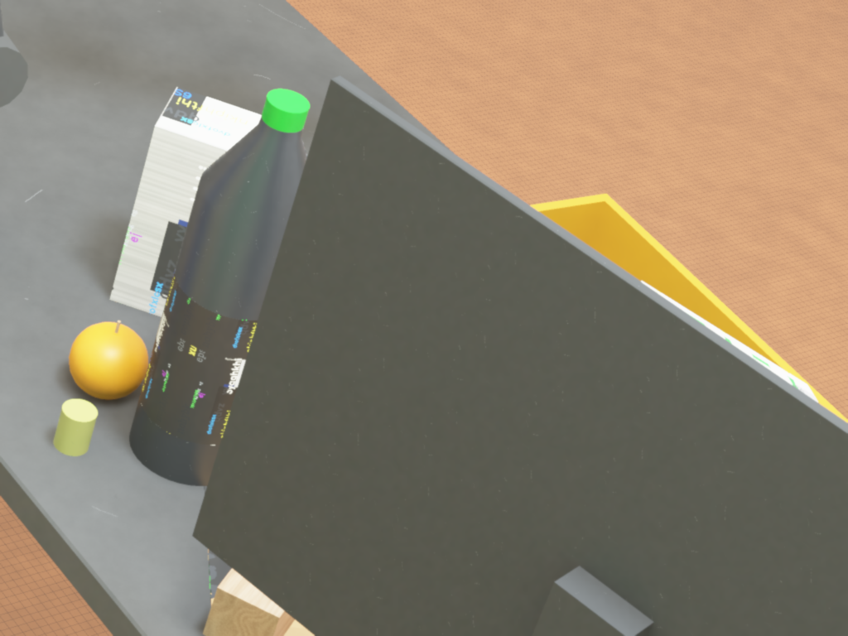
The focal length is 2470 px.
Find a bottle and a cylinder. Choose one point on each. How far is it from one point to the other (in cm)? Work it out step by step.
Bottle: at (219, 294), depth ≈ 172.8 cm
Cylinder: at (75, 427), depth ≈ 179.7 cm
Offset across the image ≈ 14.7 cm
Depth offset = 179.7 − 172.8 = 6.9 cm
Straight-line distance = √(offset across the image² + depth offset²) = √(14.7² + 6.9²) = 16.2 cm
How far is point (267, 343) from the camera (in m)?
1.521
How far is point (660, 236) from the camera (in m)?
4.033
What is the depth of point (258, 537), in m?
1.579
